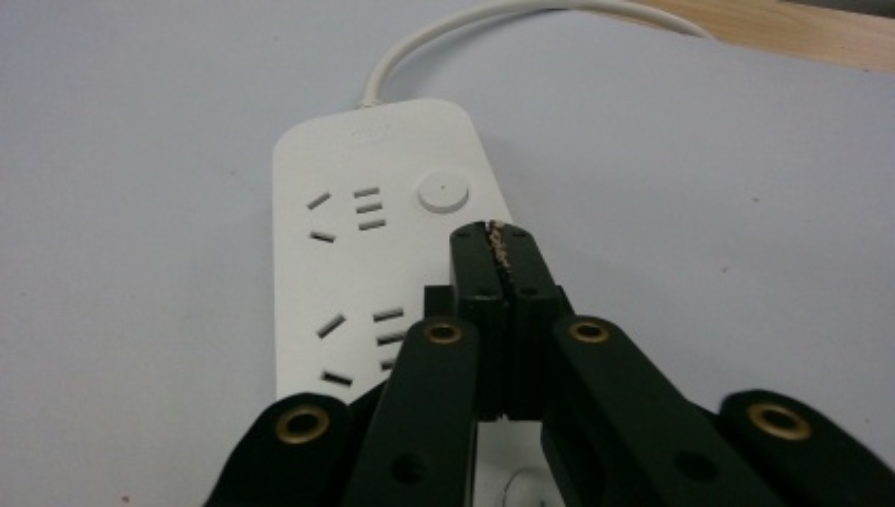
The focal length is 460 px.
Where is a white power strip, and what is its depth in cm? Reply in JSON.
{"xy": [383, 176], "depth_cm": 14.2}
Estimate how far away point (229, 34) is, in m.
0.266
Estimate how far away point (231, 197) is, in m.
0.185
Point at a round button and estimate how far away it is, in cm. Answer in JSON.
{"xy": [446, 184], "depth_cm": 13.7}
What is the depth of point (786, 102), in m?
0.204
